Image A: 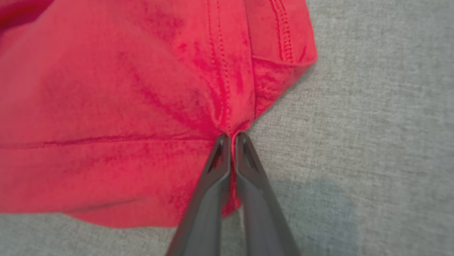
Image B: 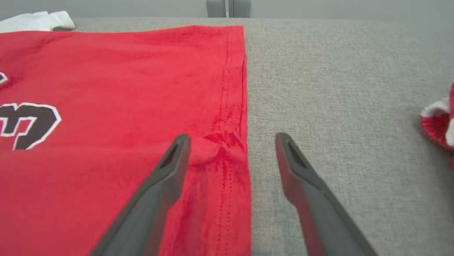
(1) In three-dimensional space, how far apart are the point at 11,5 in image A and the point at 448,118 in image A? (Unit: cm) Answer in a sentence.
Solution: Measured in 3D, the distance from the point at 11,5 in image A to the point at 448,118 in image A is 20.9 cm.
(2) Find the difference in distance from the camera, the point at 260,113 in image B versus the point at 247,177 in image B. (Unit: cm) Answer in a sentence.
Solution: With the point at 247,177 in image B set to zero depth, the point at 260,113 in image B sits at 3.2 cm.
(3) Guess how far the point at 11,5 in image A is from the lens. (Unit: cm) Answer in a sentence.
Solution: The camera is separated from the point at 11,5 in image A by 10.2 cm.
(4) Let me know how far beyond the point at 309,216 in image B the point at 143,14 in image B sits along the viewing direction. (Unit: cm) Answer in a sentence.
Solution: Depth-wise, the point at 143,14 in image B exceeds the point at 309,216 in image B by 50.4 cm.
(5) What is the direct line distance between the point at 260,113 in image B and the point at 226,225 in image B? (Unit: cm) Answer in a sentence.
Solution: Measured point to point, the point at 260,113 in image B and the point at 226,225 in image B are 8.8 cm apart.
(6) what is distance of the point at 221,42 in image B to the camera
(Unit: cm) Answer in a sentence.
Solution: Looking through the camera, the point at 221,42 in image B is about 22.5 cm away.
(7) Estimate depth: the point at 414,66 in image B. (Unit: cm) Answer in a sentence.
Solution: The point at 414,66 in image B has a depth from the camera of 20.6 cm.
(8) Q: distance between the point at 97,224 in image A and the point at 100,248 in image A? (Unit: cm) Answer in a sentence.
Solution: The straight-line distance between the point at 97,224 in image A and the point at 100,248 in image A is 1.0 cm.
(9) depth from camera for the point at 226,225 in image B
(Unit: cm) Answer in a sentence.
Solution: The range from the camera to the point at 226,225 in image B is 12.8 cm.
